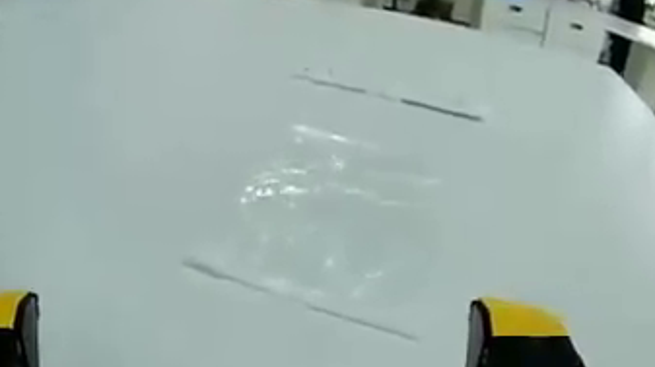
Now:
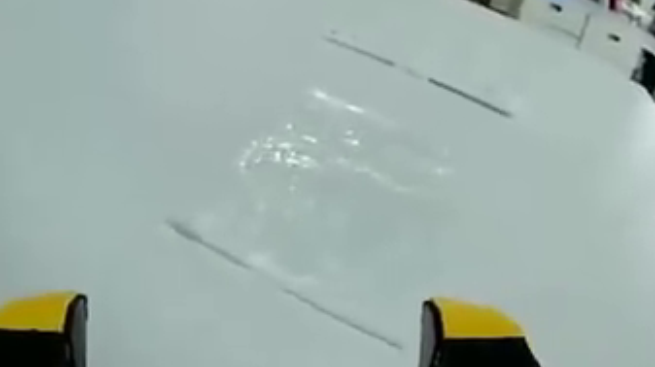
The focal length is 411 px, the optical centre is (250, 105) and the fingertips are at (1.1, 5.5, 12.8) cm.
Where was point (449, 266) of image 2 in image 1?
[455, 265]
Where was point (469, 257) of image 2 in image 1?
[466, 253]
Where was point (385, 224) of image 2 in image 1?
[382, 235]
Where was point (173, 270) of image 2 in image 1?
[195, 302]
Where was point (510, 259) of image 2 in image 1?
[505, 248]
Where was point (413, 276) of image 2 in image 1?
[417, 277]
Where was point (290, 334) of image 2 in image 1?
[314, 342]
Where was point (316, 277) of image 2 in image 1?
[326, 290]
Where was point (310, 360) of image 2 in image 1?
[337, 361]
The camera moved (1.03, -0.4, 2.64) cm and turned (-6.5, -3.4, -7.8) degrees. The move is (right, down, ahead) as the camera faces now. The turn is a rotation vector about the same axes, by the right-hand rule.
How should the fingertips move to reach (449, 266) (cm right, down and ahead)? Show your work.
Same point in image 1: (455, 265)
Lens distortion: too large to triangulate
Depth by eye ≈ 24.5 cm
Right of the camera ≈ 13.8 cm
Down from the camera ≈ 11.2 cm
Offset = (right, down, depth) - fingertips = (13.8, 11.2, 24.5) - (1.1, 5.5, 12.8) = (12.7, 5.7, 11.7) cm
Would the fingertips close on that exact spot? no
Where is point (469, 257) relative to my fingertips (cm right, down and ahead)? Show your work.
Same point in image 1: (466, 253)
Lens distortion: too large to triangulate
Depth by eye ≈ 25.2 cm
Right of the camera ≈ 15.8 cm
Down from the camera ≈ 11.0 cm
Offset = (right, down, depth) - fingertips = (15.8, 11.0, 25.2) - (1.1, 5.5, 12.8) = (14.7, 5.5, 12.4) cm
Would the fingertips close on that exact spot? no
